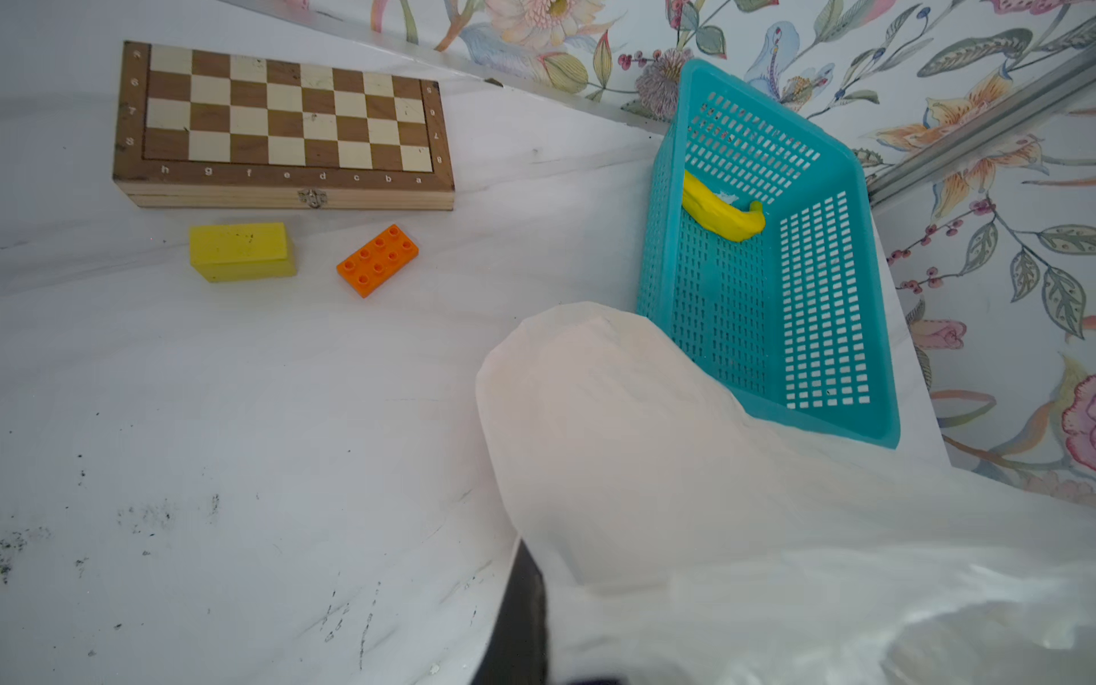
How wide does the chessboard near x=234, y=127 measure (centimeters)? 12.6 cm
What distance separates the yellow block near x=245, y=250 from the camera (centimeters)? 28.4 cm
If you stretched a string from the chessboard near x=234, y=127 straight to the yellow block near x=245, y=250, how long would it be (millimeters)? 103 mm
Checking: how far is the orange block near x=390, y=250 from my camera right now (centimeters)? 34.1 cm
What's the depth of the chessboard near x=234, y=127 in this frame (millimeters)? 306 mm
